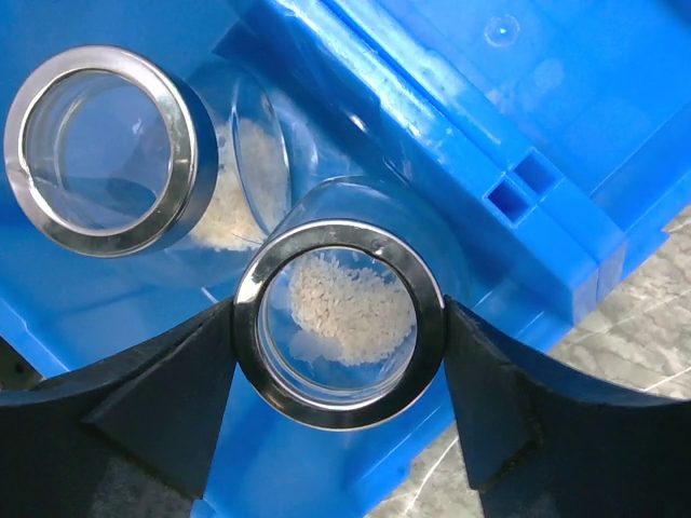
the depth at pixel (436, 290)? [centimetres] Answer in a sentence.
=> It's 12.9 centimeters away.
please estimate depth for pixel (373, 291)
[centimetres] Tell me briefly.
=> 13.3 centimeters from the camera.
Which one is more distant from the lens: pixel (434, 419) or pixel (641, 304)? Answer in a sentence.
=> My answer is pixel (641, 304).
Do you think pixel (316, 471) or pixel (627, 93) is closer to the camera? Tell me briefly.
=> Pixel (316, 471), it seems.
